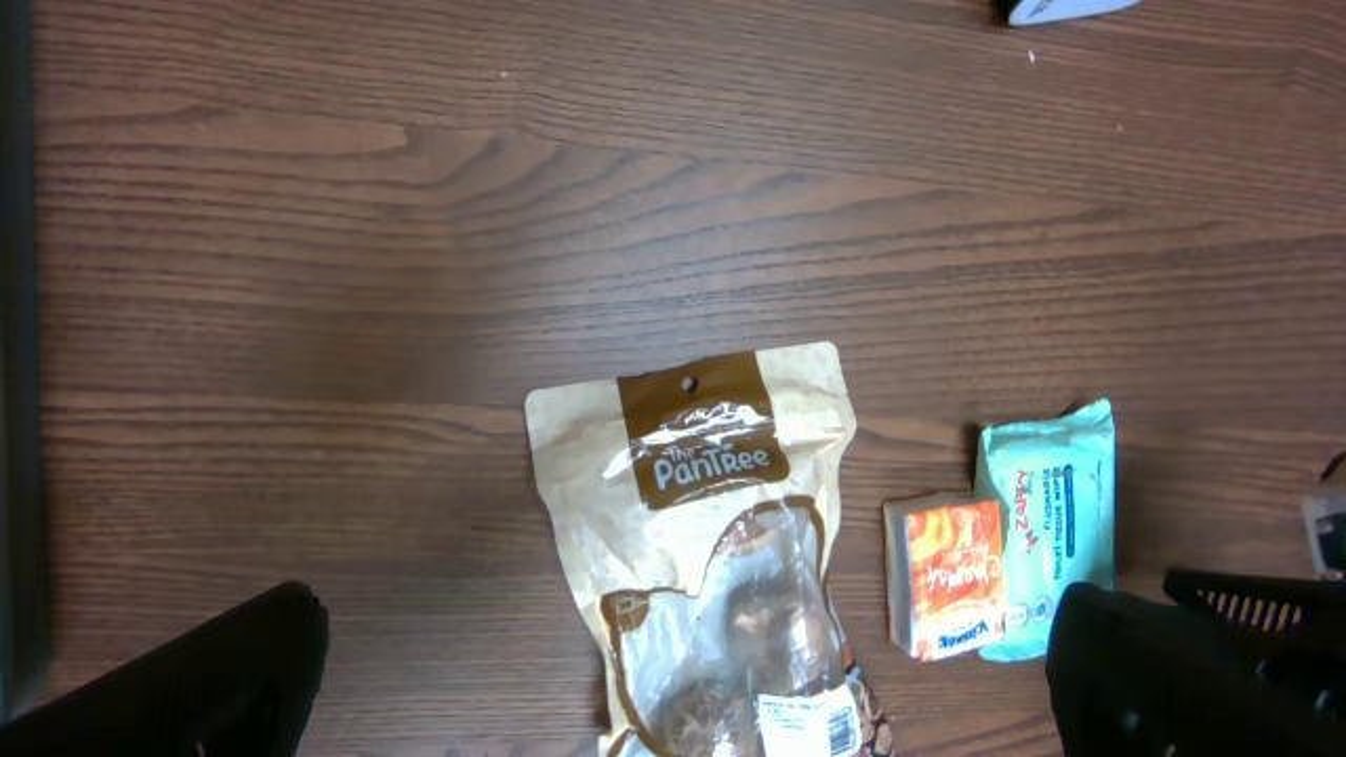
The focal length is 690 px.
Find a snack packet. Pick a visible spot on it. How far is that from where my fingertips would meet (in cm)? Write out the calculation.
Where the fingertips would meet: at (668, 621), depth ≈ 9.5 cm
Snack packet: at (684, 453), depth ≈ 30.8 cm
Forward = object depth - fingertip depth = 30.8 - 9.5 = 21.3 cm
Right of the fingertips ≈ 0.5 cm
Down from the fingertips ≈ -0.1 cm
Straight-line distance = √(forward² + right² + down²) = √(21.3² + 0.5² + (-0.1)²) = 21.3 cm
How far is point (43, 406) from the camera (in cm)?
27.7
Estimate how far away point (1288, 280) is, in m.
0.40
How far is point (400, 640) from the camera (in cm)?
31.0
